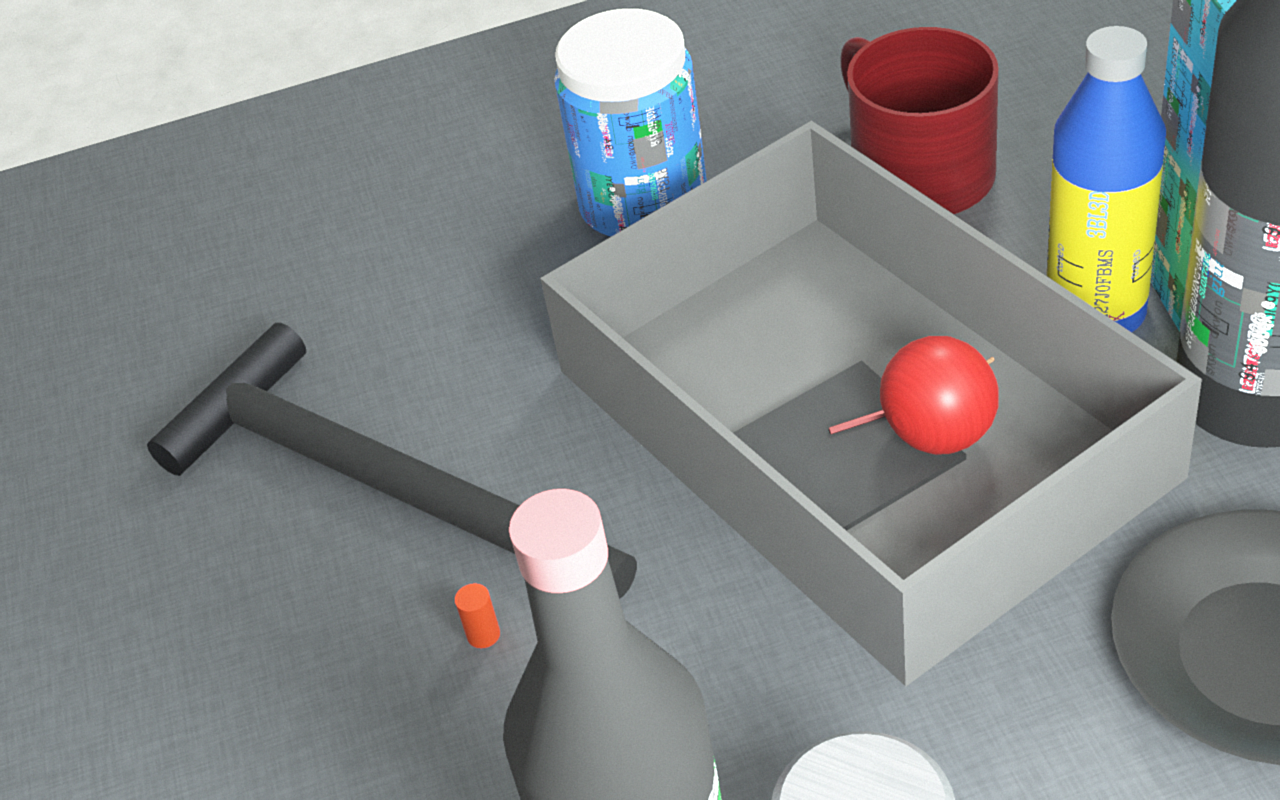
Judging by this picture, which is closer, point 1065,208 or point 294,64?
point 1065,208

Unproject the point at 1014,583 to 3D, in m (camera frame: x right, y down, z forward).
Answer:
(0.186, 0.091, 0.893)

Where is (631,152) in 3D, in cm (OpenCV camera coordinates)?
(-0.5, -14.9, 108.0)

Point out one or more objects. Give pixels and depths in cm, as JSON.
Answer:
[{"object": "bottle", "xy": [1107, 181], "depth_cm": 94.4}, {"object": "jar", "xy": [628, 116], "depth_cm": 106.1}]

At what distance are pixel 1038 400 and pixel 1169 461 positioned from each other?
3.70 inches

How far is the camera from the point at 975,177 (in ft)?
3.630

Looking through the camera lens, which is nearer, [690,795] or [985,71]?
[690,795]

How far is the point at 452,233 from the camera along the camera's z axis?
1.166 m

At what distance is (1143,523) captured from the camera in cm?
93.3

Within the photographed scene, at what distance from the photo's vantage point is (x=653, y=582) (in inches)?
37.24

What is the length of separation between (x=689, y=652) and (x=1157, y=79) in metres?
0.540

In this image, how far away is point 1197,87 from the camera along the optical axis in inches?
36.14

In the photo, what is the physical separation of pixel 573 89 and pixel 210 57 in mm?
1597

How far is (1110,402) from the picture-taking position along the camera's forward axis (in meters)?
0.963

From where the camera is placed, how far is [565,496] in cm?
59.2

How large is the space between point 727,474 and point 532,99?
0.428 m

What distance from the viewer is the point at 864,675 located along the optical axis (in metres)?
0.889

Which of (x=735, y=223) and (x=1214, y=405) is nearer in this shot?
(x=1214, y=405)
